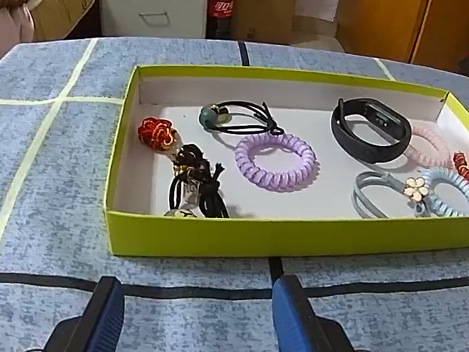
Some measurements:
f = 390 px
more distant: the shallow lime-green box at pixel (302, 99) or the purple coil at pixel (266, 179): shallow lime-green box
width of the purple coil at pixel (266, 179) in scene (inches): 2.0
the purple coil at pixel (266, 179) distance from the shallow lime-green box at pixel (302, 99) (inches): 4.0
